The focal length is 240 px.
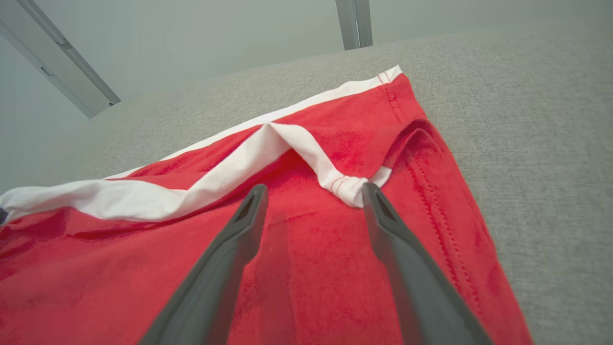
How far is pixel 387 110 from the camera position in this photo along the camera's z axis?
0.588ft

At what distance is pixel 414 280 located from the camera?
6.4 centimetres

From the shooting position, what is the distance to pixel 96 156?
0.302 m

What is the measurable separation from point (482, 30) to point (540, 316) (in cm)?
28.8

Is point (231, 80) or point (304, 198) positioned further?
point (231, 80)

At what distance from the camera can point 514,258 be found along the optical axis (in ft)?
0.327

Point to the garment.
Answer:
[311,268]

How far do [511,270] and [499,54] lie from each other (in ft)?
0.649

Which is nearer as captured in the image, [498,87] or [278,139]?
[278,139]

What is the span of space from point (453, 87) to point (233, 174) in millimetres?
179

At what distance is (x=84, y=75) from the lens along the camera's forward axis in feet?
2.977

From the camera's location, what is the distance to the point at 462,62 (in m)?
0.208

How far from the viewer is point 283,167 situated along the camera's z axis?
0.468 ft

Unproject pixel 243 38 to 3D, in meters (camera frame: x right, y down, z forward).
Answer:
(-0.176, -0.369, 0.650)

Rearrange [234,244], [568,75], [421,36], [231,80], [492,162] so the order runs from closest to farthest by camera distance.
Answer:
[234,244]
[492,162]
[568,75]
[231,80]
[421,36]

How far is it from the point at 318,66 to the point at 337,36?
0.366 m

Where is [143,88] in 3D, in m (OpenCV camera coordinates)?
(-0.637, -0.321, 0.903)

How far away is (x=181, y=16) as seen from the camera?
0.649 m
